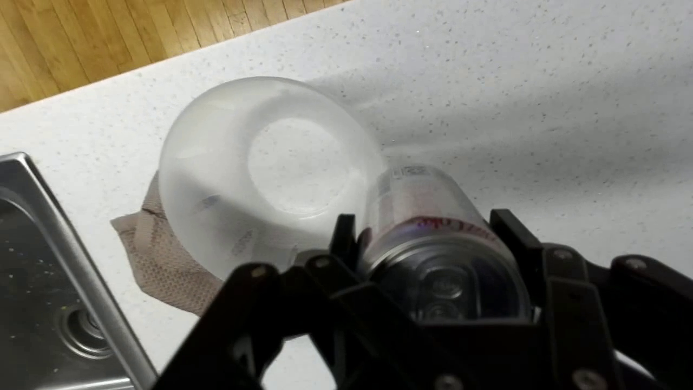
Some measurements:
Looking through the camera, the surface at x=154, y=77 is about 0.385 m away.
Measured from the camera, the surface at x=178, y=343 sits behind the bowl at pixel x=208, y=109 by 0.171 m.
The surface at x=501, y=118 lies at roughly 0.375 m from the camera.
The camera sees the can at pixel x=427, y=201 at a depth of 0.145 m.
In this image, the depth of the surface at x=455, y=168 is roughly 0.396 m.
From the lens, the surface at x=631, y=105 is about 0.360 m away.
